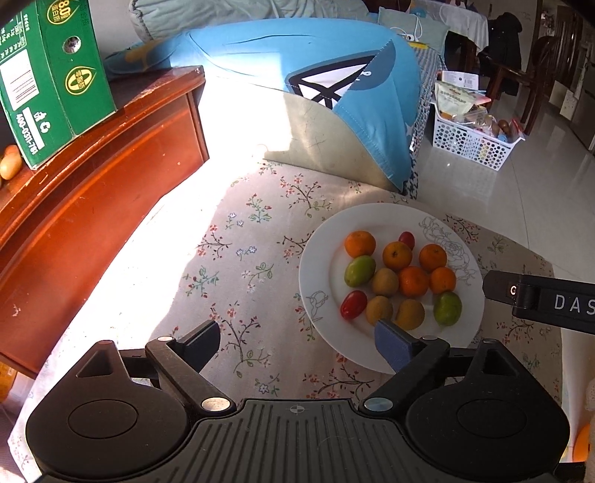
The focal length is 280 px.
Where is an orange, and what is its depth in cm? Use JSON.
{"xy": [358, 243], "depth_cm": 28.1}
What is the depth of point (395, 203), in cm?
34.2
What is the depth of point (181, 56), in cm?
31.5
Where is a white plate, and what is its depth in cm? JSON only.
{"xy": [325, 259], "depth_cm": 29.2}
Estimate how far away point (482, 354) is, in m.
0.08
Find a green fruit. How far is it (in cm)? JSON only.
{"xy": [360, 270], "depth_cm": 26.2}
